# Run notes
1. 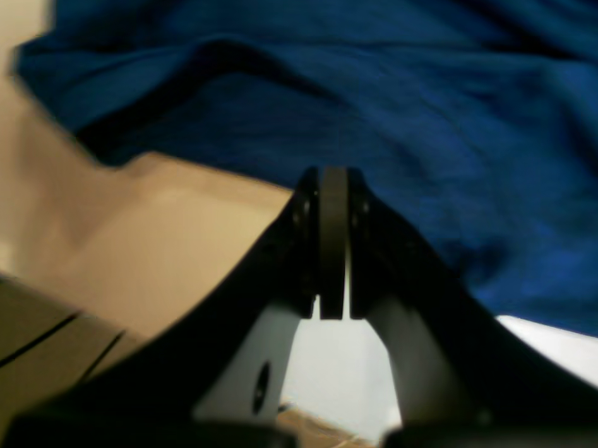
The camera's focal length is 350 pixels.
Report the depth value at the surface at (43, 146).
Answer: 6.5 in
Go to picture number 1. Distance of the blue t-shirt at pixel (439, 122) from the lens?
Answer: 4.6 in
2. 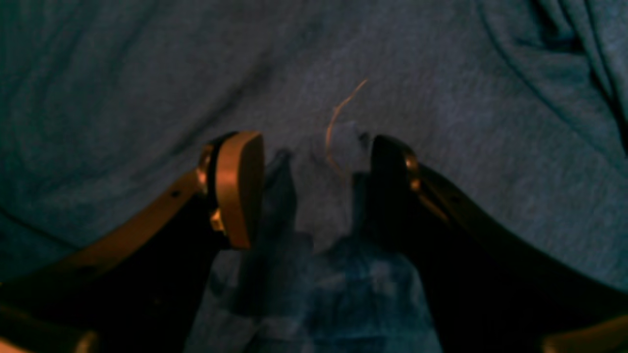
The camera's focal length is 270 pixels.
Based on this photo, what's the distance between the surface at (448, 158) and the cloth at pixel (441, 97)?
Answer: 1.0 in
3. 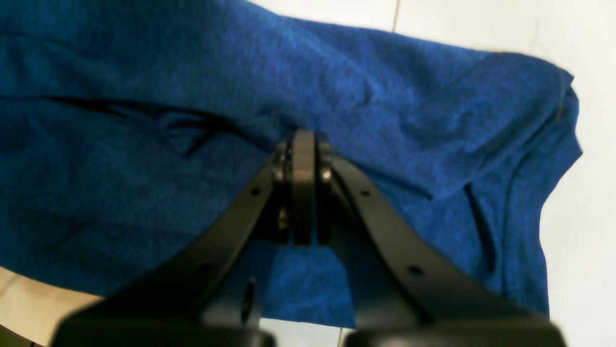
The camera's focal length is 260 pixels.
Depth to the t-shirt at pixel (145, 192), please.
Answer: 5.3 in
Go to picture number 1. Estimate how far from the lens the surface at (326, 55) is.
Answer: 4.6 in
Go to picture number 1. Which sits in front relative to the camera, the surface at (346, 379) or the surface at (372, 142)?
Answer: The surface at (372, 142)
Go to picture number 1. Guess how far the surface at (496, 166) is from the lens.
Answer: 4.5 in
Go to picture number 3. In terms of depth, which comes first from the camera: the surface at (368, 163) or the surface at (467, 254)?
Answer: The surface at (368, 163)
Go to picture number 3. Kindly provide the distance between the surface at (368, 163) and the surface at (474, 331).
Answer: 4.0 in
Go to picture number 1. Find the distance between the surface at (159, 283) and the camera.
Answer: 6.5 in
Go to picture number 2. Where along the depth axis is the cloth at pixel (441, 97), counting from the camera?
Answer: 4.5 in
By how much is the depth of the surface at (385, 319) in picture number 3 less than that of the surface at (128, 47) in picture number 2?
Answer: 4.1 in
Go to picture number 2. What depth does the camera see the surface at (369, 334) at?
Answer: 5.4 in
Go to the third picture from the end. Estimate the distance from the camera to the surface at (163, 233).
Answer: 6.2 in
